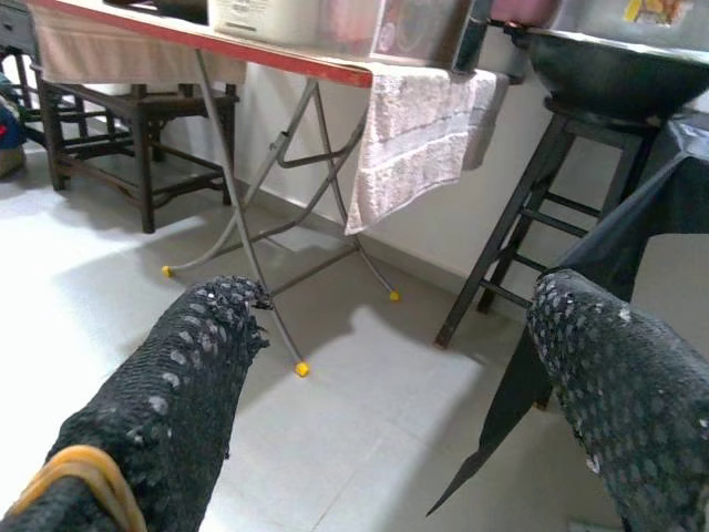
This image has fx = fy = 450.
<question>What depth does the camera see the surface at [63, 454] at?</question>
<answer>I'd say 2.7 inches.</answer>
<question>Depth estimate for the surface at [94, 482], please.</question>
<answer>2.7 inches or so.</answer>
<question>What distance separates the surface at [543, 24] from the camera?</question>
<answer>Roughly 38.0 inches.</answer>
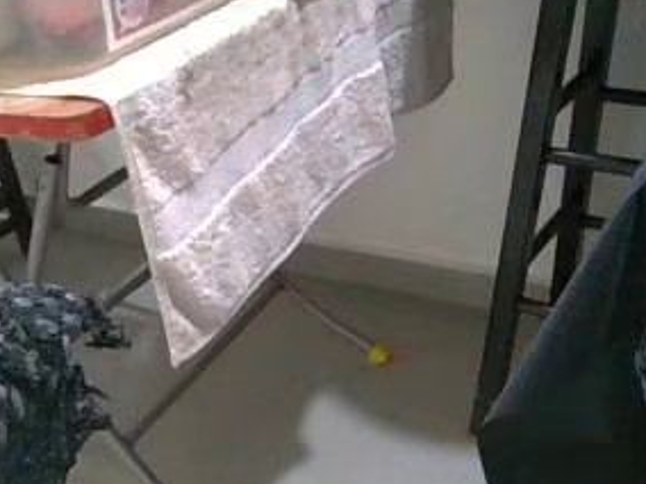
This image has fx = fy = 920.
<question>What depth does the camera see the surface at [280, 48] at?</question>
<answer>I'd say 31.0 inches.</answer>
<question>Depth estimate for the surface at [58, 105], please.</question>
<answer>24.5 inches or so.</answer>
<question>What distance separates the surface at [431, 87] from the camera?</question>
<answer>Roughly 43.2 inches.</answer>
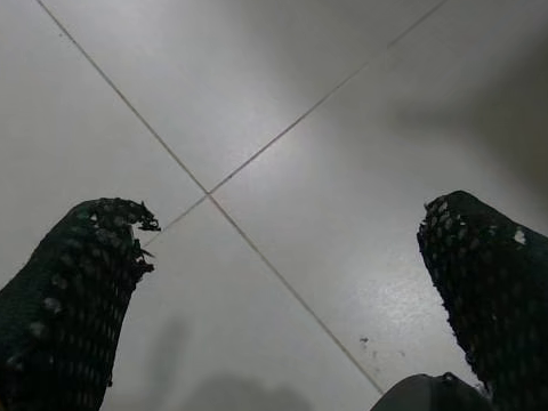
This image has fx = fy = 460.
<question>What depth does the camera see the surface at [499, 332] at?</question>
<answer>I'd say 3.1 inches.</answer>
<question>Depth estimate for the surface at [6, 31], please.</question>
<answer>19.1 inches or so.</answer>
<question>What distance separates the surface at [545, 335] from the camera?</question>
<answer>Roughly 2.7 inches.</answer>
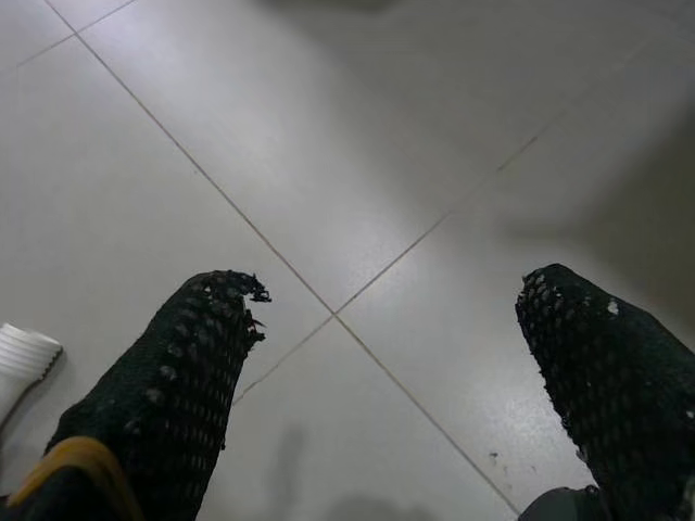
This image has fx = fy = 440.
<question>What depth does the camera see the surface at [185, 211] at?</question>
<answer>I'd say 19.8 inches.</answer>
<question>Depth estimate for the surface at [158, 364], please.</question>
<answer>2.6 inches or so.</answer>
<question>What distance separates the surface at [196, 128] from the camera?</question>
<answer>Roughly 21.8 inches.</answer>
